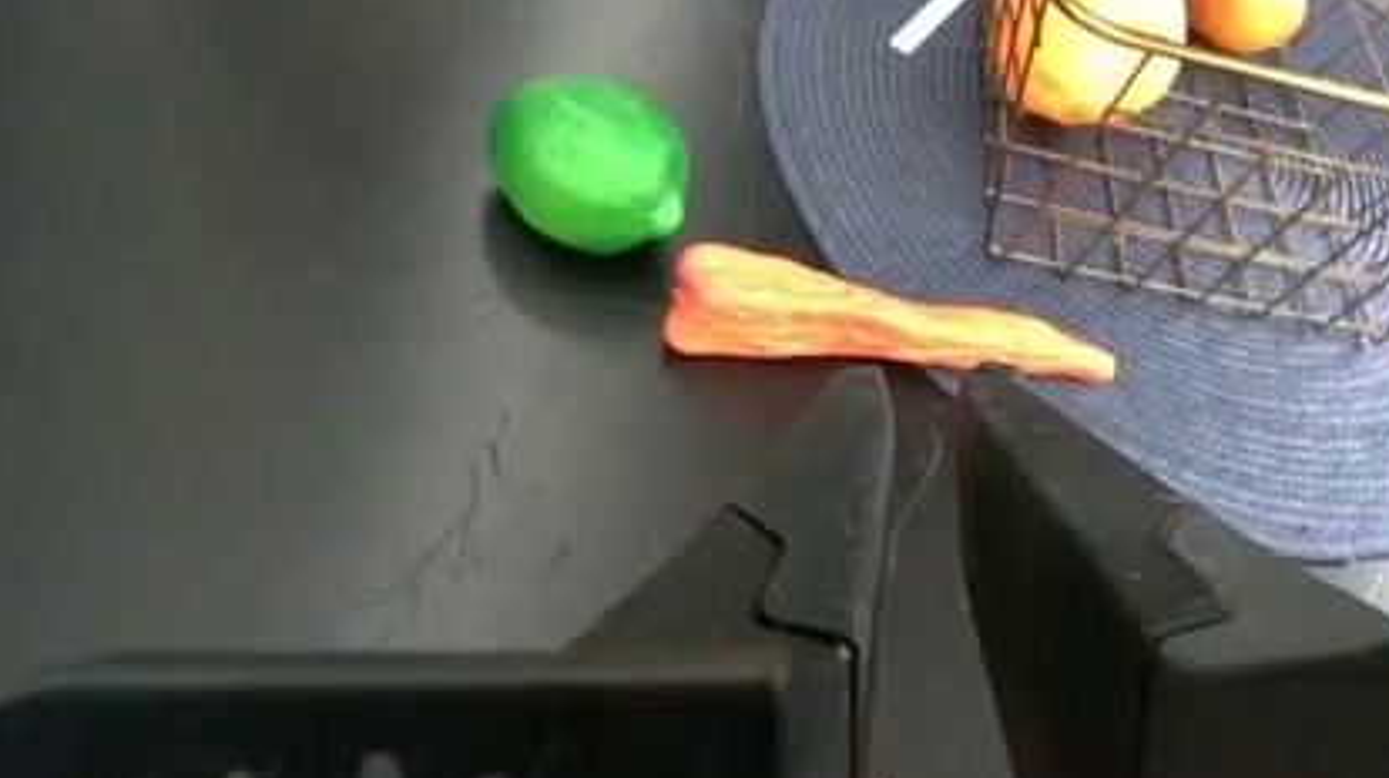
Looking at the lime, how wide is it?
A. 58 millimetres
B. 121 millimetres
C. 27 millimetres
A.
what depth is the lime at
A. 316 millimetres
B. 180 millimetres
A.
